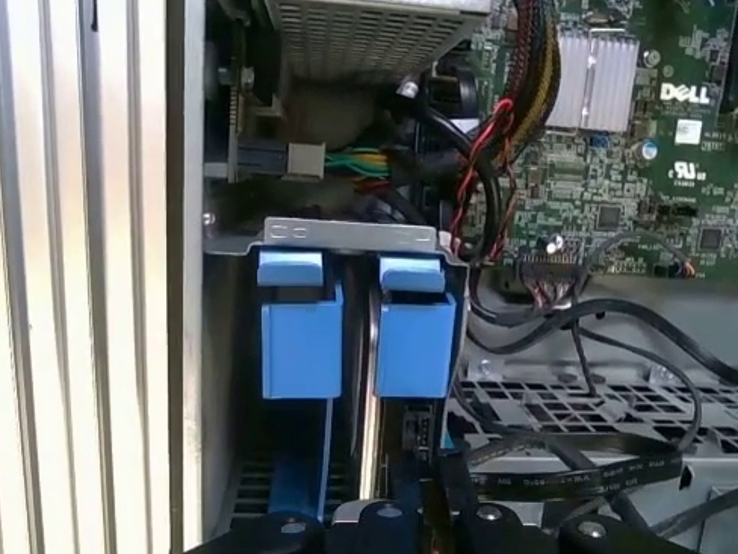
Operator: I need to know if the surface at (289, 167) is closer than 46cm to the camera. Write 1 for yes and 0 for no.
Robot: 1
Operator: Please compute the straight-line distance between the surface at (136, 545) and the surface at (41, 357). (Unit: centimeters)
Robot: 11.8
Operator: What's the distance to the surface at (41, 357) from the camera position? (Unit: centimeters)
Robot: 30.8
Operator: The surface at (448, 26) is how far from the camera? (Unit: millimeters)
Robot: 151
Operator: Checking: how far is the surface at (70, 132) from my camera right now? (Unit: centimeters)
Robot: 29.4
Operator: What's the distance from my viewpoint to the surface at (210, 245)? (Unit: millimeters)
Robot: 145
